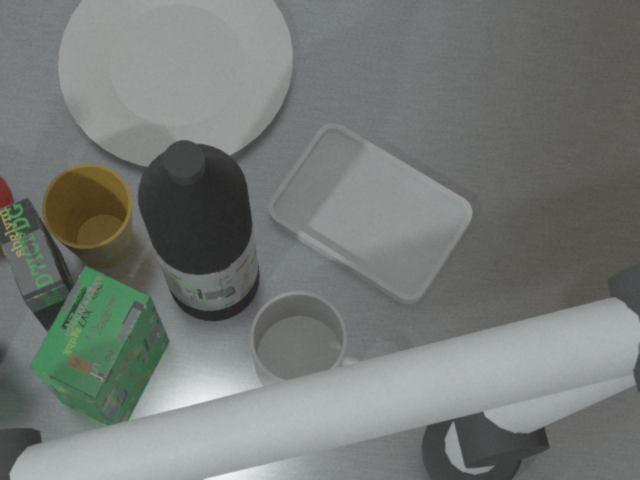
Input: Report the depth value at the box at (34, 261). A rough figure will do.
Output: 1.2 meters
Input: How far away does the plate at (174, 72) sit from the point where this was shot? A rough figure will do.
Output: 1.4 meters
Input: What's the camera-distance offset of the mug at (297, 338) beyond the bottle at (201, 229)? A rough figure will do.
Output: 0.2 meters
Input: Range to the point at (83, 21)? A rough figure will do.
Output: 1.4 meters
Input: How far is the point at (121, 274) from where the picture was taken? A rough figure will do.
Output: 1.3 meters
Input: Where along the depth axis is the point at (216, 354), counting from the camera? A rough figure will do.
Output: 1.3 meters
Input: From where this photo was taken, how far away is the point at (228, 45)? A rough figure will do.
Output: 1.4 meters
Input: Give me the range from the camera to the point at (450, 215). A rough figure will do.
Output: 1.3 meters
